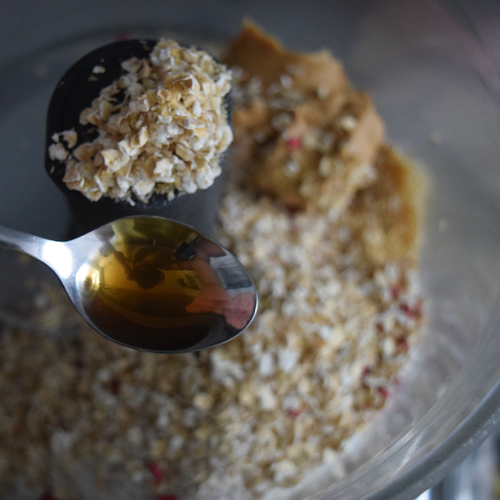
Input: Measured side to side, is the measuring cup filled with oats at <141, 134> larger than 10 centimeters? (yes/no)
Output: No
Input: Camera distance of the measuring cup filled with oats at <141, 134> (cm)? Leave out the unit.
Output: 19.7
